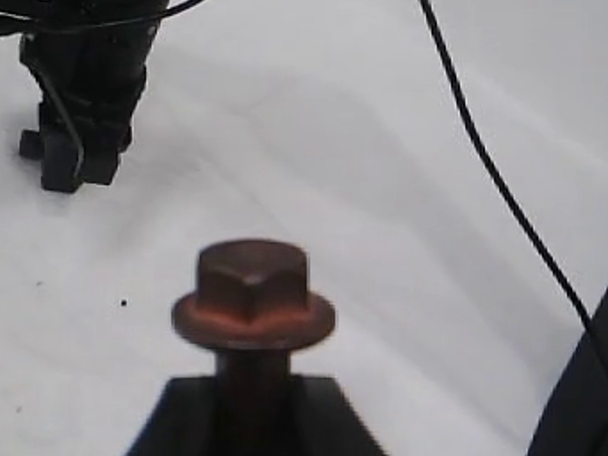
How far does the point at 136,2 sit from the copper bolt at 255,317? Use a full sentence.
The distance from the copper bolt at 255,317 to the point at 136,2 is 14 inches.
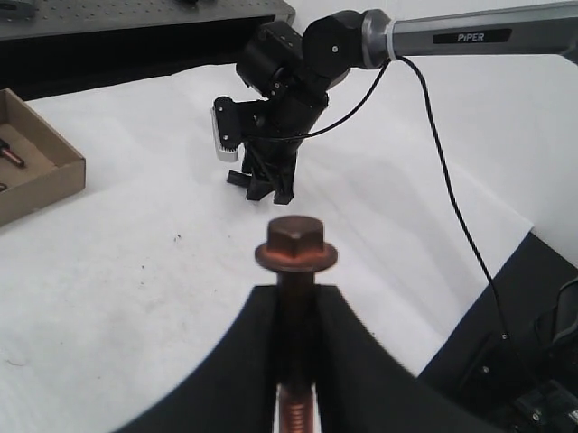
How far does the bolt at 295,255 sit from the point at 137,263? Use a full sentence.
The distance from the point at 137,263 to the bolt at 295,255 is 17 inches.
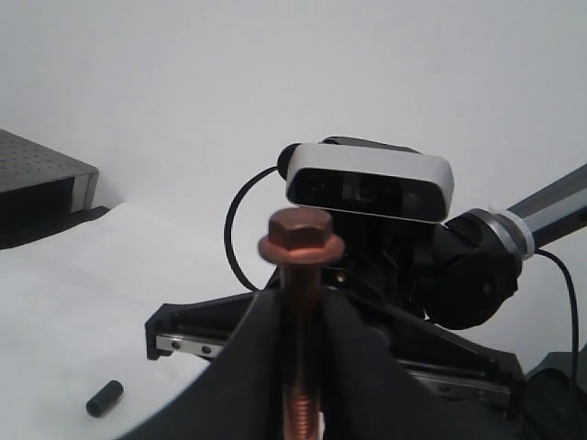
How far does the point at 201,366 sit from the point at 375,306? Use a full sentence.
The distance from the point at 375,306 to the point at 201,366 is 15 inches.
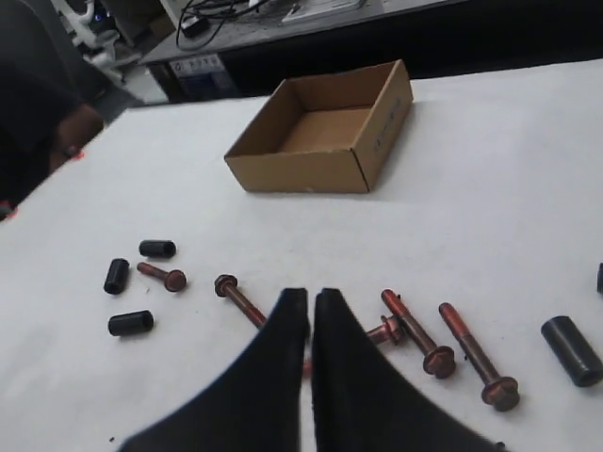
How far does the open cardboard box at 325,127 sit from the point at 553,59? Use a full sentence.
The distance from the point at 553,59 to the open cardboard box at 325,127 is 10 inches.
